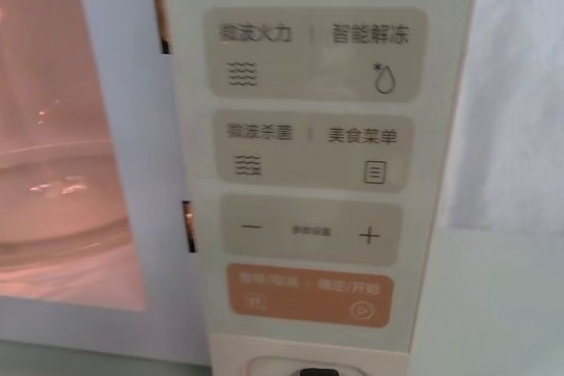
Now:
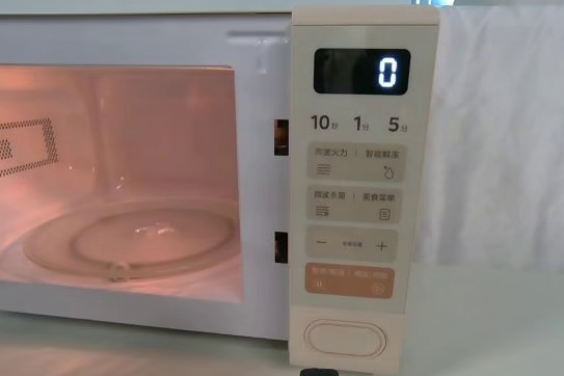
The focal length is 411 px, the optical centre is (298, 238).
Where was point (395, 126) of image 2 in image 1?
out of view
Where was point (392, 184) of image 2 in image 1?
[391, 106]
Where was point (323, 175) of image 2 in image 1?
[243, 87]
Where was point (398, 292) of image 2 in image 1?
[399, 316]
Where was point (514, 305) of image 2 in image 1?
[563, 293]
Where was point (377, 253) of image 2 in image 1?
[361, 249]
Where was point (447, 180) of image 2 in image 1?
[470, 114]
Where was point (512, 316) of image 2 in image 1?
[562, 311]
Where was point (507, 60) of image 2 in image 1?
out of view
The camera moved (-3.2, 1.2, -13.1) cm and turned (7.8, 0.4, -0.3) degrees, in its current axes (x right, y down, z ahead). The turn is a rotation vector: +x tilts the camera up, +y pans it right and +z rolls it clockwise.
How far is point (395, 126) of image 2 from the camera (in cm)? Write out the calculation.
In image 1: out of view, so can't triangulate
Estimated depth ≈ 23.5 cm
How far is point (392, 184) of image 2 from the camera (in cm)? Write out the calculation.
In image 1: (391, 106)
Lens distortion: small
With the camera's turn undone = (391, 106) rotated by (-7.8, -0.4, 0.3) degrees = (385, 166)
Disparity in y = 166 - 184 = -18 px
Pixels from centre = 166 - 238 = -72 px
Depth = (focal length * move down - pixels from centre * move ahead) / disparity = (411 * 1.2 - (-72) * (-13.1)) / (-18) = (493.2 - 943.2) / (-18) = -450 / (-18) = 25.0 cm
